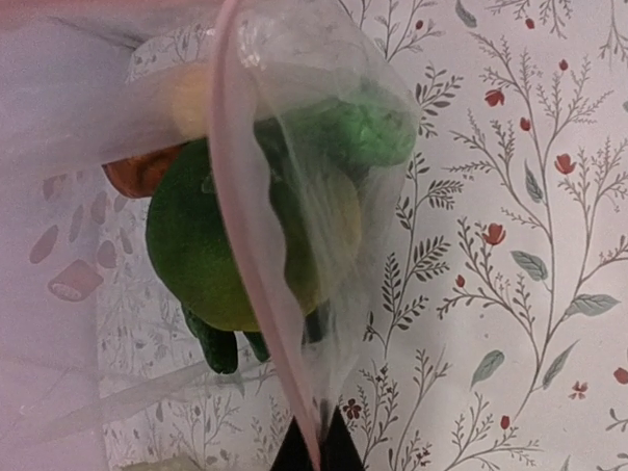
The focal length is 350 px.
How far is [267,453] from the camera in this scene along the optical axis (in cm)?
25.6

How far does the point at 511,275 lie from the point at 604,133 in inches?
3.79

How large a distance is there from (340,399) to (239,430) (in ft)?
0.384

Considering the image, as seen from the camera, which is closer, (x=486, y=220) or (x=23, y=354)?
(x=486, y=220)

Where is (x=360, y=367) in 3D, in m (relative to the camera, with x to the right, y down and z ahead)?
(0.030, 0.085, 0.217)

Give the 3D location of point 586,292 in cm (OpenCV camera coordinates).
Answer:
(14.1, 3.0, 14.4)

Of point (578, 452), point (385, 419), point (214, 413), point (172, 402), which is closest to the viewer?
point (578, 452)

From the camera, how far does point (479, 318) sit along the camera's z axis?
0.178 metres

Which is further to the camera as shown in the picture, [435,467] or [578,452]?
[435,467]

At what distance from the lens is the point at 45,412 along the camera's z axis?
42.0cm

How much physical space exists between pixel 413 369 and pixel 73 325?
1.722 ft

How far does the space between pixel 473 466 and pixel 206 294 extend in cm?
18.4

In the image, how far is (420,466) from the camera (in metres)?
0.184

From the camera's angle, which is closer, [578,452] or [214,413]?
[578,452]

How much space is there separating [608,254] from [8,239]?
673 millimetres

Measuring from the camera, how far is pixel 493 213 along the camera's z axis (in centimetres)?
17.9

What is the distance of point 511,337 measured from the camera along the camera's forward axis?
0.166 m

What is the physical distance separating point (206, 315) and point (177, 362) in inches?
10.96

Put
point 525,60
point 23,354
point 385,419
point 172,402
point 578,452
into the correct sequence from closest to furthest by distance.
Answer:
point 578,452 < point 525,60 < point 385,419 < point 172,402 < point 23,354

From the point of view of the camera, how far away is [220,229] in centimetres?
10.6

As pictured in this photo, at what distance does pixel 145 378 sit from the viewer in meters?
0.384

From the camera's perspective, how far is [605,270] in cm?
13.9

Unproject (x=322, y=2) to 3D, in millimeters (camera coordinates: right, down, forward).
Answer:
(7, -192, 250)
